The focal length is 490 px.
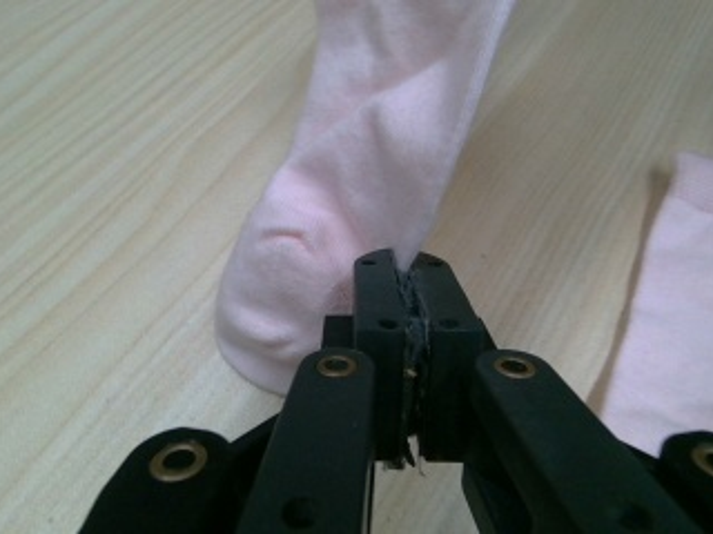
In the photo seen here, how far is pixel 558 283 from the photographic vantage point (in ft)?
0.465

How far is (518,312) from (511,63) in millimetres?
110

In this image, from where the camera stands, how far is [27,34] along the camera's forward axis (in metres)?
0.205

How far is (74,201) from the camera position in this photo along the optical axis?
0.160 metres

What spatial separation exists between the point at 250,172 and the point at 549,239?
0.100 meters

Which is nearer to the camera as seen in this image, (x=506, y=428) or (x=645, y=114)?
(x=506, y=428)

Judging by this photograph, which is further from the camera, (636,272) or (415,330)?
(636,272)

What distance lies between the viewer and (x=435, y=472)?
0.382 ft

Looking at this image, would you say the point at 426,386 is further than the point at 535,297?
No

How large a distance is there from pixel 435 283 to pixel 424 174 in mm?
27

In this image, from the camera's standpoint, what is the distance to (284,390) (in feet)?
0.359

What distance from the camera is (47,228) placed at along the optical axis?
15.4 cm

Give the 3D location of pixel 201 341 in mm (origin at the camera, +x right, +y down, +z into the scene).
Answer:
(-43, 21, 134)

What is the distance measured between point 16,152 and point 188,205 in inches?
2.78

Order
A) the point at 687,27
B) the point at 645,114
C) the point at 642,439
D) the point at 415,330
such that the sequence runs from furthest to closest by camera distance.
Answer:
the point at 687,27
the point at 645,114
the point at 642,439
the point at 415,330

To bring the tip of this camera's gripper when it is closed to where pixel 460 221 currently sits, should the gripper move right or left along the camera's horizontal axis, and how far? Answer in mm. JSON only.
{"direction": "right", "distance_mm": 23}

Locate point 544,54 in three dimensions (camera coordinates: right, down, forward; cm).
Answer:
(7.6, -8.6, 19.4)

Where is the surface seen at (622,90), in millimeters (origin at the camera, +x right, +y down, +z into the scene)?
(101, -67, 183)

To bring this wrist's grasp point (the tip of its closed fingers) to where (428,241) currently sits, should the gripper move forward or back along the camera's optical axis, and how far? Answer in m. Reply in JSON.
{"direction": "forward", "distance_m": 0.036}

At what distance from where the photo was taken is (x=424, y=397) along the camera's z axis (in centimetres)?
7.9

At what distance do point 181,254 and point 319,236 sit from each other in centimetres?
5.4

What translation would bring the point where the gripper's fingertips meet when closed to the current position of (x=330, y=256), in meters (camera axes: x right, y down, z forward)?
(-0.016, -0.010, 0.003)

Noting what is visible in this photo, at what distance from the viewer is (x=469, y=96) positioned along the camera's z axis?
0.327 feet

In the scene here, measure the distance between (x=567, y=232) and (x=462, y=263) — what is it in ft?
0.117

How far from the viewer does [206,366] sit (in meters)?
0.131

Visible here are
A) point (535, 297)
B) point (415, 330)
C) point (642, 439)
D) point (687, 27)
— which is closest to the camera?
point (415, 330)

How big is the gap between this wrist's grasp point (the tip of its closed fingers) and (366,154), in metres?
0.035
